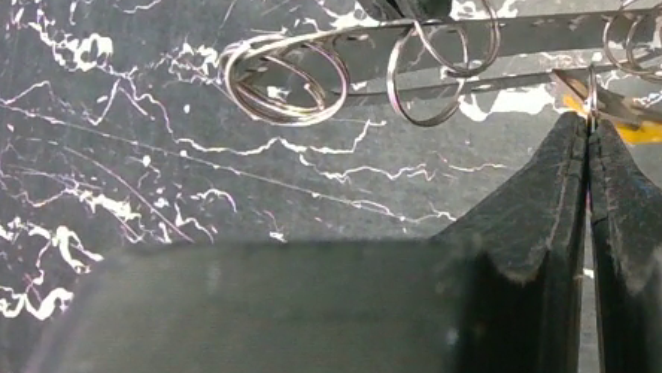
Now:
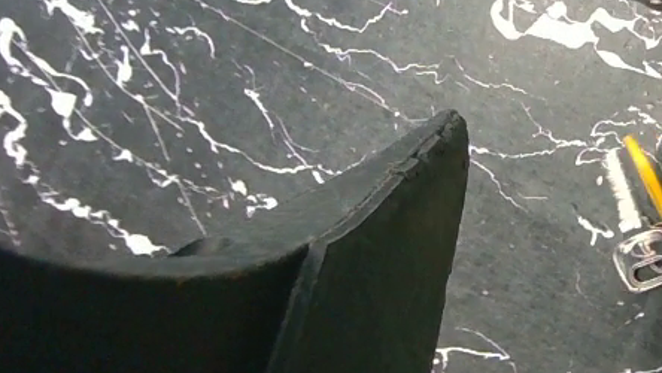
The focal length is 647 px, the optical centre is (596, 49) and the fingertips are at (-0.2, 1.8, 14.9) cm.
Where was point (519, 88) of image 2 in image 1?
[499, 164]
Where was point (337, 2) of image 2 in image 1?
[325, 130]
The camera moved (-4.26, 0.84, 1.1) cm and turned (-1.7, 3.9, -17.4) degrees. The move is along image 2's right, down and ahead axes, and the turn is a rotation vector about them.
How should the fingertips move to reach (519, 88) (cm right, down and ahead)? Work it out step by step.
In image 1: (499, 164)
Lens distortion: small
With the camera's turn undone = (499, 164) rotated by (1.7, -3.9, 17.4) degrees = (427, 105)
Parallax in x = 427 - 519 = -92 px
Pixels from centre = 427 - 596 = -169 px
Depth = (focal length · move right - pixels from centre · move ahead) / parallax = (647 · (-4.26) - (-169) · 1.1) / (-92) = (-2756.22 - (-185.9)) / (-92) = -2570.32 / (-92) = 27.9 cm
Right of the camera = (x - centre x) · depth / focal length = (519 - 596) · 27.9 / 647 = -3.3 cm
Down from the camera = (y - centre y) · depth / focal length = (88 - 49) · 27.9 / 647 = 1.7 cm
From the fingertips = (right, down, depth) - fingertips = (-3.3, 1.7, 27.9) - (-0.2, 1.8, 14.9) = (-3.1, -0.1, 13.0) cm
Between the fingers? no
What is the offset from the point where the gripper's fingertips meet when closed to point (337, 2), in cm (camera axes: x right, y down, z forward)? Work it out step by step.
In image 1: (325, 130)
Lens distortion: small
With the camera's turn undone = (325, 130) rotated by (1.7, -3.9, 17.4) degrees = (263, 19)
Parallax in x = 263 - 337 = -74 px
Pixels from centre = 263 - 596 = -333 px
Depth = (focal length · move right - pixels from centre · move ahead) / parallax = (647 · (-4.26) - (-333) · 1.1) / (-74) = (-2756.22 - (-366.3)) / (-74) = -2389.92 / (-74) = 32.3 cm
Right of the camera = (x - centre x) · depth / focal length = (337 - 596) · 32.3 / 647 = -12.9 cm
Down from the camera = (y - centre y) · depth / focal length = (2 - 49) · 32.3 / 647 = -2.3 cm
From the fingertips = (right, down, depth) - fingertips = (-12.9, -2.3, 32.3) - (-0.2, 1.8, 14.9) = (-12.7, -4.1, 17.4) cm
Between the fingers? no
